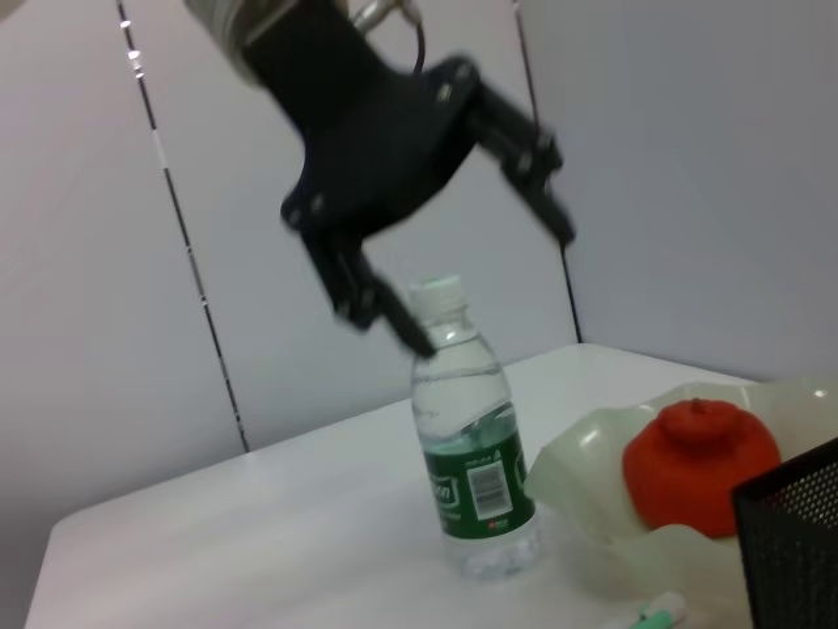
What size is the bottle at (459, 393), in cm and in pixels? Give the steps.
Real size ~ 17.8 cm
Edges: (434, 281), (500, 577)
Size in the image = sqrt((500 - 434)**2 + (577 - 281)**2) = 303 px
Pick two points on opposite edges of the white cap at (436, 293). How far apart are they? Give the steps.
Real size ~ 2.1 cm
Edges: (433, 279), (442, 315)
Size in the image = sqrt((442 - 433)**2 + (315 - 279)**2) = 37 px
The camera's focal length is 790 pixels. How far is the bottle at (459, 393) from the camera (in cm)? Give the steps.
Depth = focal length * real size / size in the image = 790 * 17.8 / 303 = 46.4 cm
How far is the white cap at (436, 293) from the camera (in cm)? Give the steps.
Depth = focal length * real size / size in the image = 790 * 2.1 / 37 = 44.8 cm
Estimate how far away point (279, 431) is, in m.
0.861
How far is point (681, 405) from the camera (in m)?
0.467
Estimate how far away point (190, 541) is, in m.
0.636
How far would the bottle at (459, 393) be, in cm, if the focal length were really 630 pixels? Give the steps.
Depth = focal length * real size / size in the image = 630 * 17.8 / 303 = 37.0 cm
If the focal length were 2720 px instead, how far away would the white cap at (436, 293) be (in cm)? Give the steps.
Depth = focal length * real size / size in the image = 2720 * 2.1 / 37 = 154.4 cm
